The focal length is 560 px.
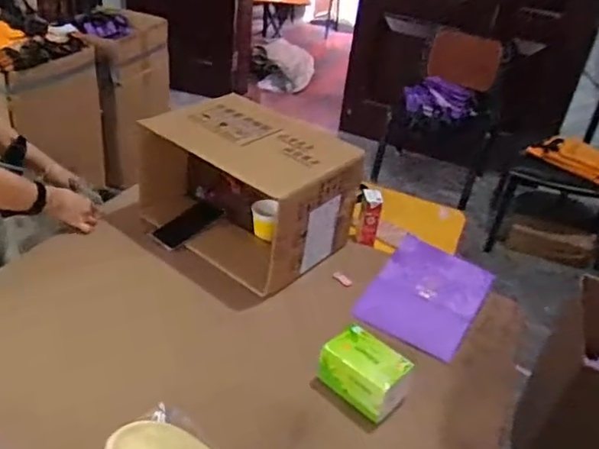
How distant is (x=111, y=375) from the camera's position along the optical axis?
100.6cm

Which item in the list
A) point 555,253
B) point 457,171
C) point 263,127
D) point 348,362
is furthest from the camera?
point 457,171

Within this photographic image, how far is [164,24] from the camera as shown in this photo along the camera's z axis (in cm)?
218.0

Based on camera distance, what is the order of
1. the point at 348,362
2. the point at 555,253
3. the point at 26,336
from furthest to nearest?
the point at 555,253
the point at 26,336
the point at 348,362

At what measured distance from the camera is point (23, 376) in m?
0.985

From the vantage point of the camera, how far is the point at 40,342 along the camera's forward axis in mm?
1001

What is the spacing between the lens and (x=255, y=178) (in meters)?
0.966

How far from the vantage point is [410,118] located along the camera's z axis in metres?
2.264

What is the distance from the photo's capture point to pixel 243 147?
102.4 cm

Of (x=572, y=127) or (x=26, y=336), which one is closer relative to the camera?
(x=26, y=336)

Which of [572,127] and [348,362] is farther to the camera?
[572,127]

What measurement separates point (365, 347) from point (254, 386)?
0.208 metres

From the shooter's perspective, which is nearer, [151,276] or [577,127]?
[151,276]

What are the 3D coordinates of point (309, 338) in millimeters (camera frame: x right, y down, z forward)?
(17, 186, 914)

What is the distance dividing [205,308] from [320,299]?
0.220 m

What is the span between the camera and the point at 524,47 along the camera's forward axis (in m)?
2.162

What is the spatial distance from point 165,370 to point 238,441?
0.589 ft

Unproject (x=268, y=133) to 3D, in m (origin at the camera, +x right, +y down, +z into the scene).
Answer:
(-0.061, -0.181, 1.114)

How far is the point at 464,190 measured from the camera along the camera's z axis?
2305 millimetres

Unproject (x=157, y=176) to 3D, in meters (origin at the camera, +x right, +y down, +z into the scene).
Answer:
(-0.311, -0.105, 1.230)

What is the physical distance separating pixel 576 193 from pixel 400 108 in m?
0.744

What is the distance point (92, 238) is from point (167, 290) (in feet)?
0.573

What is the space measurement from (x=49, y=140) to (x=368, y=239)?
142.4cm
